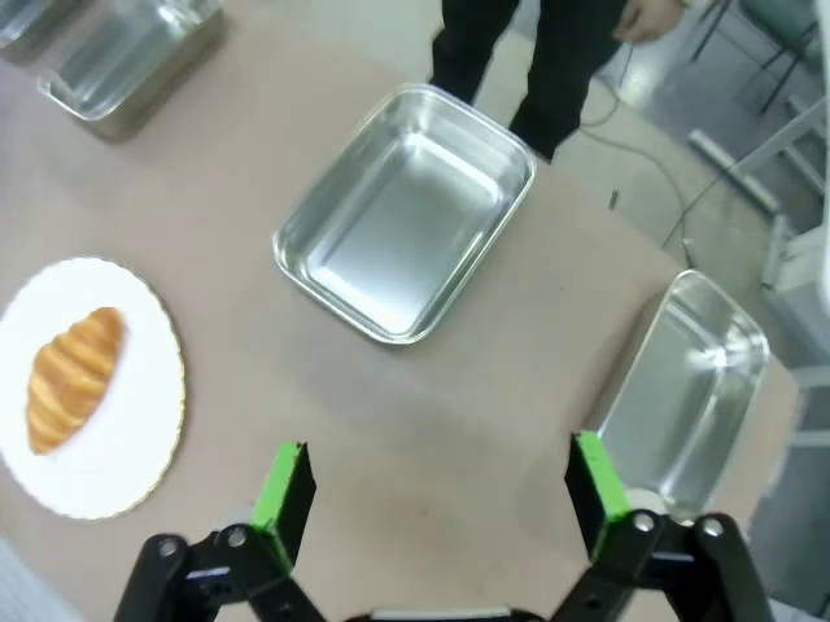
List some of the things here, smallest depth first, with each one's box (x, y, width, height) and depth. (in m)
- croissant: [27, 307, 97, 147], 0.298 m
- white plate: [0, 258, 184, 262], 0.314 m
- silver metal tray: [589, 271, 180, 250], 0.366 m
- silver metal tray: [274, 86, 262, 257], 0.372 m
- silver metal tray: [39, 0, 185, 139], 0.375 m

